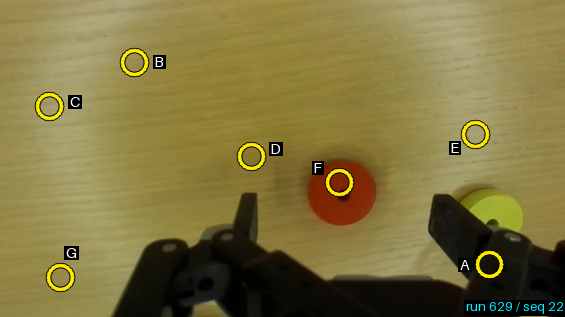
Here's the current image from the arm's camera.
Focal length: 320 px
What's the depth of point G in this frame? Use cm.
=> 19.0 centimeters.
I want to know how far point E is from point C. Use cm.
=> 22.3 centimeters.
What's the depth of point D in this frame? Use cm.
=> 17.5 centimeters.
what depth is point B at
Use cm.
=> 15.8 centimeters.
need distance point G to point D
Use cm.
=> 13.4 centimeters.
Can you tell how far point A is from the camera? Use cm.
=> 9.2 centimeters.
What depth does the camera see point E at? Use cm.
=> 17.8 centimeters.
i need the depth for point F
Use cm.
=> 17.1 centimeters.
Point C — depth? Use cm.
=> 16.2 centimeters.
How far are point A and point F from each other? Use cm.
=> 8.6 centimeters.
